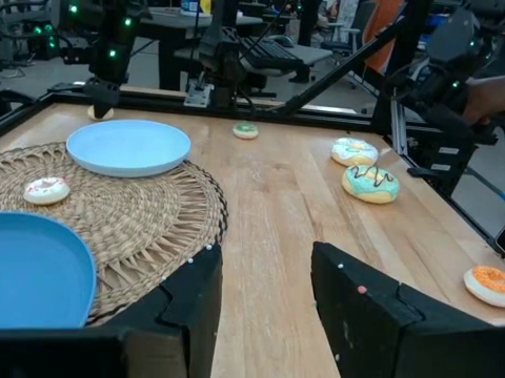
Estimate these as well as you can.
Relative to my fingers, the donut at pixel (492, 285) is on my right.
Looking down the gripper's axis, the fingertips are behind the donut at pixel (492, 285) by 191 mm.
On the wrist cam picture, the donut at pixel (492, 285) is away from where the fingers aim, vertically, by 148 mm down.
